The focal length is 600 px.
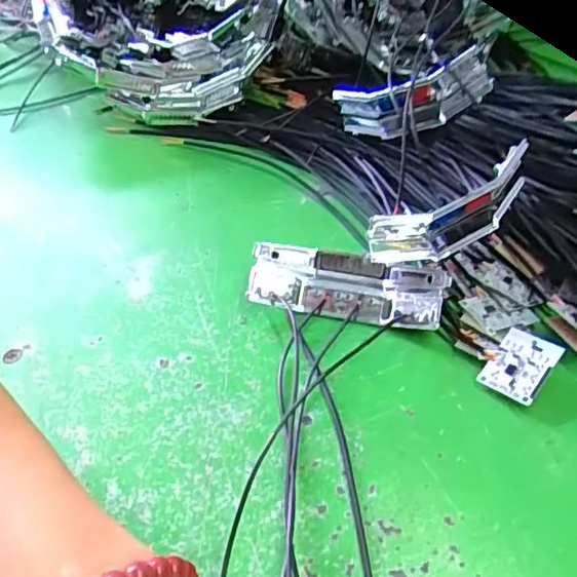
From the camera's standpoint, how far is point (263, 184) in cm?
39.1

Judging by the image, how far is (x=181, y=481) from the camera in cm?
24.8

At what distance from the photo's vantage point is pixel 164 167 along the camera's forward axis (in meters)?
0.420

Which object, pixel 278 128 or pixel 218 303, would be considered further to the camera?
pixel 278 128

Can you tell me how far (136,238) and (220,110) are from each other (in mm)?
125

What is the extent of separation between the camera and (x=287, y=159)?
413 mm

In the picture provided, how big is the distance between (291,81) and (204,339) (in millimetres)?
256

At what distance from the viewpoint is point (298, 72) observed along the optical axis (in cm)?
47.0

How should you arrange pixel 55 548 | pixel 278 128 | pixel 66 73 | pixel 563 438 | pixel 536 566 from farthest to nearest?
pixel 66 73
pixel 278 128
pixel 563 438
pixel 536 566
pixel 55 548

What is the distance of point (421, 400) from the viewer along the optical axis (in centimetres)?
26.8

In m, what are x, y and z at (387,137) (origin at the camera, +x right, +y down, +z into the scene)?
(0.064, -0.098, 0.387)

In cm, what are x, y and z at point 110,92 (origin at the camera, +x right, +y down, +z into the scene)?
(-13.3, -14.6, 44.6)

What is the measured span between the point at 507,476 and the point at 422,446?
3.5 cm

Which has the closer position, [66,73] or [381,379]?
[381,379]

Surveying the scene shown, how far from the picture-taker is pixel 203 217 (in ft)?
1.226

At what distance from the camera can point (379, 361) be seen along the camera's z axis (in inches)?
11.22

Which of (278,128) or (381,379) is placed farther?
(278,128)

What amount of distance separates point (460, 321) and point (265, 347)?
0.312 ft

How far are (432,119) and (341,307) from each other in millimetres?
147

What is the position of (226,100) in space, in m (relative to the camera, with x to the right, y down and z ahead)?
(-0.046, -0.138, 0.438)

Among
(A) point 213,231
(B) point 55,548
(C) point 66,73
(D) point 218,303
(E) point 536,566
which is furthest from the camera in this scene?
(C) point 66,73

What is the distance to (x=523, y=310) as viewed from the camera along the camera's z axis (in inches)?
11.58

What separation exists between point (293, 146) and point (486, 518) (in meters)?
0.274
